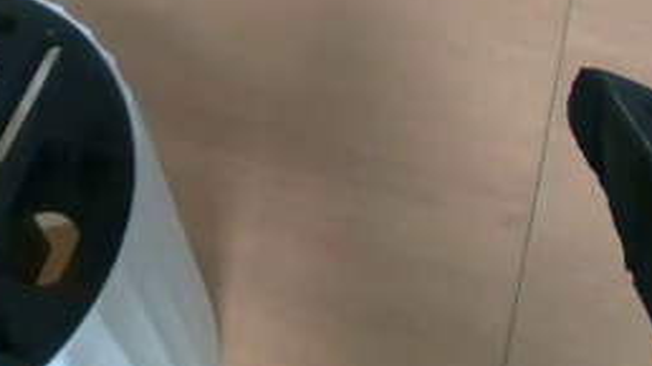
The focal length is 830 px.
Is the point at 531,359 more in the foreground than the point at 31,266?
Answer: no
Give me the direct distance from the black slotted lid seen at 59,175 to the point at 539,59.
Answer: They're about 35.6 cm apart.
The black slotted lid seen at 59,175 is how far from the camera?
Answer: The black slotted lid seen at 59,175 sits about 21.8 cm away.
